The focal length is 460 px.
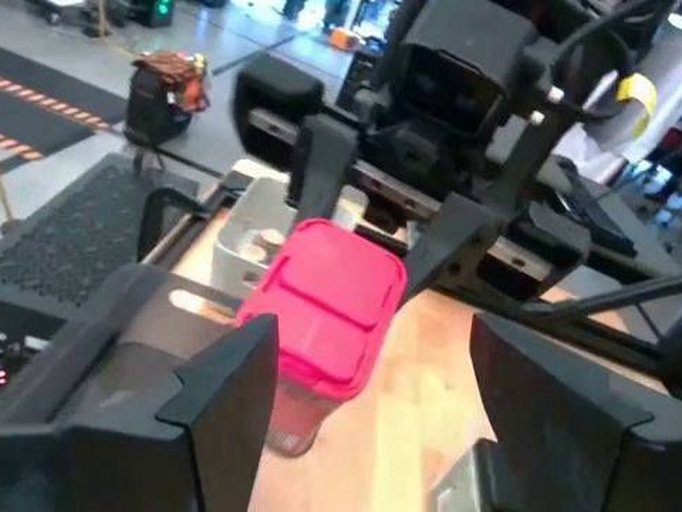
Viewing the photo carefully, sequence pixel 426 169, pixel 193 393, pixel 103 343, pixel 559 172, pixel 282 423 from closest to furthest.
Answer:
pixel 193 393 → pixel 282 423 → pixel 426 169 → pixel 103 343 → pixel 559 172

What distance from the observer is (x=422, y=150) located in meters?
0.22

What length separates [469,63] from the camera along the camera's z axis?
0.18 metres

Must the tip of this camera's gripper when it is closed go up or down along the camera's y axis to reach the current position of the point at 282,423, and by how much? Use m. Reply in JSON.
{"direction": "down", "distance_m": 0.043}

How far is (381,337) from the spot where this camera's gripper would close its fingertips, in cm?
5.1

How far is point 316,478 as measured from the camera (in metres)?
0.37

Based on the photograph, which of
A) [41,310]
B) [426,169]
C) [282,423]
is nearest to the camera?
[282,423]

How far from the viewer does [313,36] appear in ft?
17.32

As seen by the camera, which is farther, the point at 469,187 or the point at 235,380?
the point at 469,187

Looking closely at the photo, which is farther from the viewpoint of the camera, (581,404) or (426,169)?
(426,169)

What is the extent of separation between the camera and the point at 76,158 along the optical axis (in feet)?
7.09

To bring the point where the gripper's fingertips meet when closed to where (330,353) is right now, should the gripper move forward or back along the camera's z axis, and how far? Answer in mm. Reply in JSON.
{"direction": "forward", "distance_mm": 39}

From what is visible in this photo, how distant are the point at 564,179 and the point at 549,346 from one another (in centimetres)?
108.3

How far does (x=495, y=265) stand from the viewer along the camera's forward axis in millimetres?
246

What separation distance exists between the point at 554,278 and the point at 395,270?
0.322 ft

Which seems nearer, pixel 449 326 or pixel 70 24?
pixel 449 326

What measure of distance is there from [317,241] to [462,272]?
9.3 centimetres

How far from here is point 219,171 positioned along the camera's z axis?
8.305 ft

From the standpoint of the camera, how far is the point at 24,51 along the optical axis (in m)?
2.93

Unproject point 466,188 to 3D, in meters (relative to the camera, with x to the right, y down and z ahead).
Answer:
(0.061, -0.033, 0.227)

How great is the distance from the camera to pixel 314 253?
16.9 centimetres

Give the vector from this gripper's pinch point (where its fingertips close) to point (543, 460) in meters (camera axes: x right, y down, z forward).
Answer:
(0.026, 0.014, -0.033)

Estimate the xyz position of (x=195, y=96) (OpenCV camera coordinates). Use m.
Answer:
(-0.888, -0.973, 2.782)

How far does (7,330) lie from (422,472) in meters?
0.71

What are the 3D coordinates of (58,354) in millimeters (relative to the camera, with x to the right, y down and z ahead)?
(-189, 66, 302)

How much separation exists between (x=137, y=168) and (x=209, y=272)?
79.9 cm

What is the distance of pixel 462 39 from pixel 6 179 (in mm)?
2200
